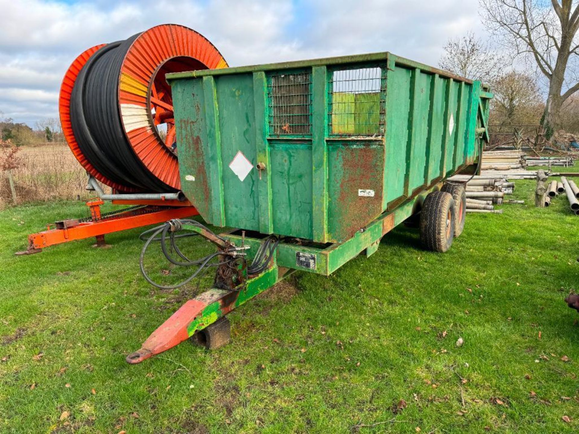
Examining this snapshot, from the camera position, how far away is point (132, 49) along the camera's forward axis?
5.18m

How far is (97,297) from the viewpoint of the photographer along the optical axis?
4672 mm

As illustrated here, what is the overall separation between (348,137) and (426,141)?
5.90 feet

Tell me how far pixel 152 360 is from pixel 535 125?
2509 cm

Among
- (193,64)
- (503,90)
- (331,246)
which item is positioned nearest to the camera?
(331,246)

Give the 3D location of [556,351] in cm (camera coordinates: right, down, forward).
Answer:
(234, 118, 341)

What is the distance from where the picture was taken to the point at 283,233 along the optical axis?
357 cm

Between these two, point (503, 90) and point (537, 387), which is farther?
point (503, 90)

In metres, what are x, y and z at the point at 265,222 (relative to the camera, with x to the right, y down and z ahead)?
(-0.22, 0.05, 3.60)

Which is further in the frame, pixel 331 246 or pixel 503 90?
pixel 503 90

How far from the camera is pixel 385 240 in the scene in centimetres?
657

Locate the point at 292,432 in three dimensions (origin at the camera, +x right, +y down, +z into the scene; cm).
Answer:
(2, 146, 264)

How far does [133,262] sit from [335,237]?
3749mm

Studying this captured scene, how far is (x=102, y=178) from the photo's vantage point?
20.0 ft

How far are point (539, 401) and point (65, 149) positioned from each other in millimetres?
14058

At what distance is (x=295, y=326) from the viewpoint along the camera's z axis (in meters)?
3.91

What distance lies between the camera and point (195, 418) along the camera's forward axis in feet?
9.13

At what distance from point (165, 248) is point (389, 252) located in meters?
3.92

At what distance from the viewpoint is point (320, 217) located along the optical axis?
3.26 meters

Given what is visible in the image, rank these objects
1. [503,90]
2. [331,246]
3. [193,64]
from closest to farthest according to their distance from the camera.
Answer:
1. [331,246]
2. [193,64]
3. [503,90]

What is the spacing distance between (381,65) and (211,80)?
1.54m

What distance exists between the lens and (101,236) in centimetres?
650
